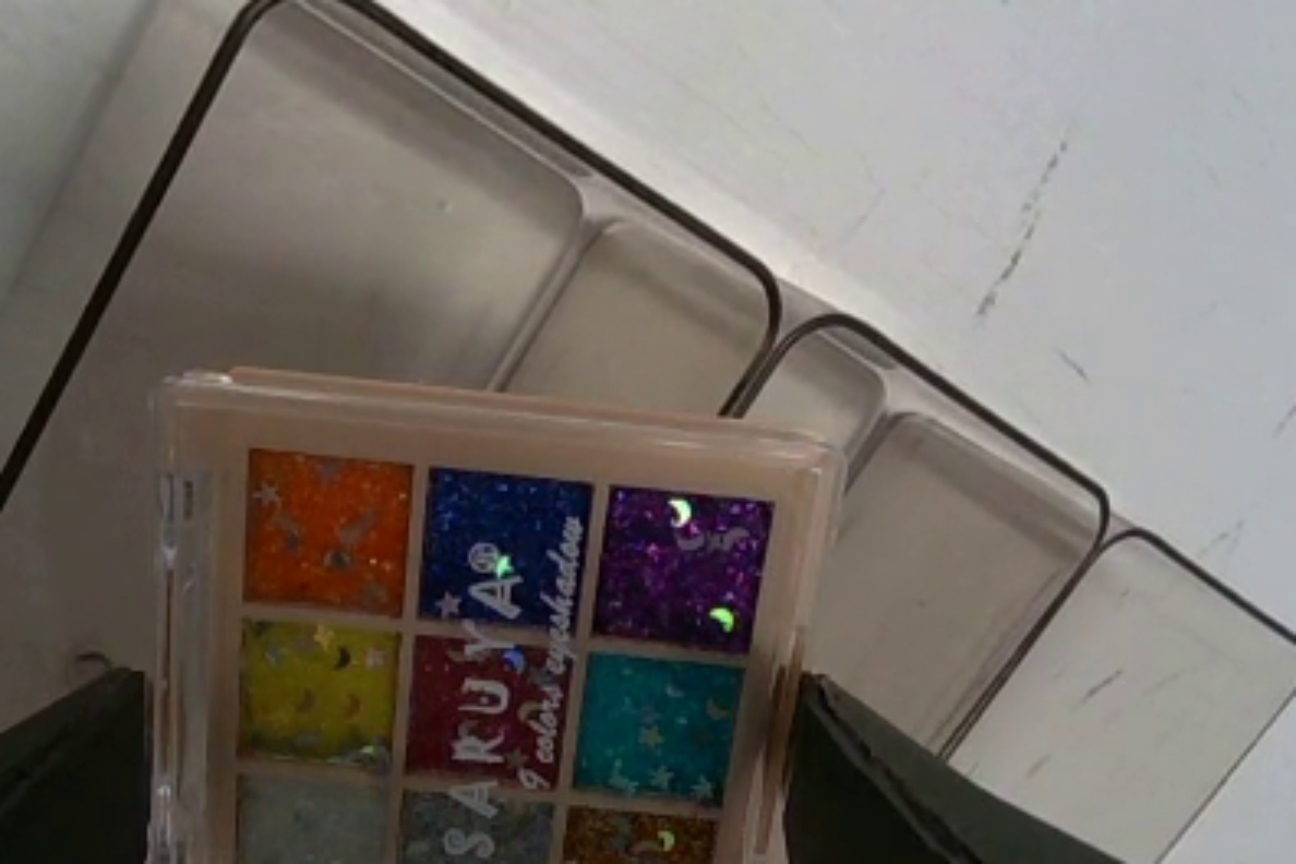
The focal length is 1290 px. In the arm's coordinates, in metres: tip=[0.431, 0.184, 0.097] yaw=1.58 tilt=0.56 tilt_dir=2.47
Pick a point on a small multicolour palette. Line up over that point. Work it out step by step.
Small multicolour palette: pixel (482, 630)
Going straight down, the gripper lands at: (470, 702)
Gap right in the picture: about -0.002 m
Gap up in the picture: about 0.015 m
Picture right, in the arm's axes = (cos(yaw), sin(yaw)) = (cos(1.58), sin(1.58)) = (-0.009, 1.000)
Picture up, in the arm's axes = (-sin(yaw), cos(yaw)) = (-1.000, -0.009)
Move = gap right * picture right + gap up * picture up = -0.002 * (-0.009, 1.000) + 0.015 * (-1.000, -0.009) = (-0.015, -0.002) m
Goal = tip + move = (0.431, 0.184) + (-0.015, -0.002) = (0.416, 0.182) m
Distance to move = sqrt((-0.015)^2 + (-0.002)^2) = 0.015 m
Lined up already (within 0.02 m)? 0.015 < 0.02, so yes
